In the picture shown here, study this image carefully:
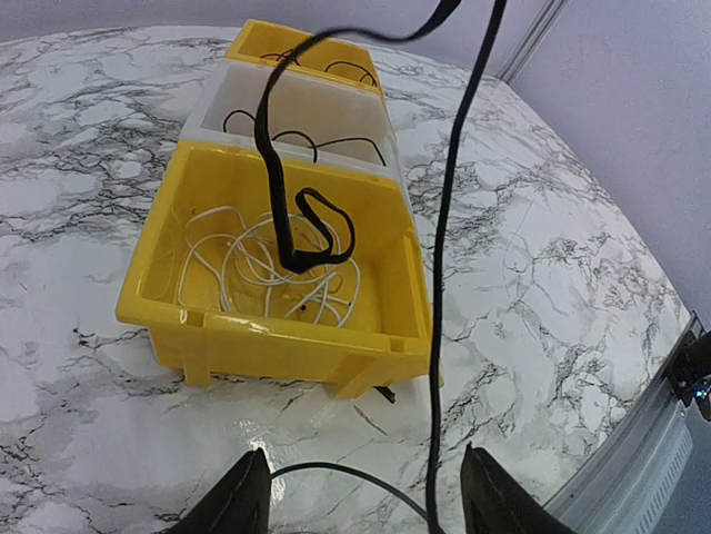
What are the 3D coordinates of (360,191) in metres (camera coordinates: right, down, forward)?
(-0.001, -0.052, 0.233)

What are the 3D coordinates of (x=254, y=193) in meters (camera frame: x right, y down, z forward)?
(-0.066, -0.050, 0.222)

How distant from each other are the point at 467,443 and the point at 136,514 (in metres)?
0.213

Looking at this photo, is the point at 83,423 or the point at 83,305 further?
the point at 83,305

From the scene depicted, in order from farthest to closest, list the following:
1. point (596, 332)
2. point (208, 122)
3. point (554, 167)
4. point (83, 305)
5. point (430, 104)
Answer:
point (554, 167) > point (430, 104) > point (596, 332) > point (208, 122) > point (83, 305)

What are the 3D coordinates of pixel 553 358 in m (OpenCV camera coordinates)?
(0.180, 0.079, 0.316)

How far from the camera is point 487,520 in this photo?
0.238 feet

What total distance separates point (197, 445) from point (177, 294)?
9.4 cm

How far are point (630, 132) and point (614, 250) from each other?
0.323m

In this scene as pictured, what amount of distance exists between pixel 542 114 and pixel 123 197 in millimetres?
891

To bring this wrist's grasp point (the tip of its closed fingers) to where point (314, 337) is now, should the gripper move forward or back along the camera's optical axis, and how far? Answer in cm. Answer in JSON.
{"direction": "forward", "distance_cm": 6.2}

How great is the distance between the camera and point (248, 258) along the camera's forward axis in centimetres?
24.3

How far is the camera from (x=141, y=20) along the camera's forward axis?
0.414 metres

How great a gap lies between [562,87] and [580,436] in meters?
0.792

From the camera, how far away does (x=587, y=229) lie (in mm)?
500

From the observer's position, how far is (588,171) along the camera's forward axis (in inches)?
26.53

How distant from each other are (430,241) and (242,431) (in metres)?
0.230

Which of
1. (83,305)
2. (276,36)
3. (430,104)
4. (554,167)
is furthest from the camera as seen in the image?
(554,167)

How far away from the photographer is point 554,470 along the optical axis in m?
0.247

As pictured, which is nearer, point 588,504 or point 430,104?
point 588,504

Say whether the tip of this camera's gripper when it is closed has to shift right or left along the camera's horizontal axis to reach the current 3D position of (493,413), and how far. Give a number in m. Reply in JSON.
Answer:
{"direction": "right", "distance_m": 0.098}

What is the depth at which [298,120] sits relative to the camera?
31.3 cm

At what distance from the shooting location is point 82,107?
28.0cm

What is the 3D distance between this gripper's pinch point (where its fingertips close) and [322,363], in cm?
9.6

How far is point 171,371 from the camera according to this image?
0.641 ft

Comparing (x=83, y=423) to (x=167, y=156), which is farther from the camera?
(x=167, y=156)

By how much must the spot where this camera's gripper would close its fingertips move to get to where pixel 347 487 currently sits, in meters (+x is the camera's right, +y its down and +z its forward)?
(-0.010, 0.071, 0.102)
